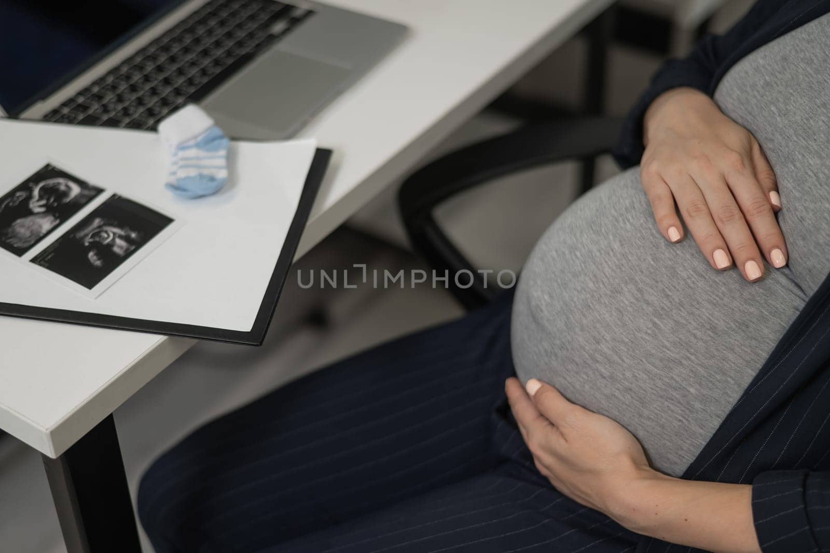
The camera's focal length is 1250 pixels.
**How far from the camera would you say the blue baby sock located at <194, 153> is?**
36.6 in from the camera.

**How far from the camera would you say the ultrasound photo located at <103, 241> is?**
34.9 in from the camera.

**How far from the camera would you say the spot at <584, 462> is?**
34.8 in from the camera.

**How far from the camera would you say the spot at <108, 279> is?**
34.1 in from the camera.

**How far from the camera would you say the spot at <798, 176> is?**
34.5 in from the camera.

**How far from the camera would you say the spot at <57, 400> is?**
31.6 in from the camera.

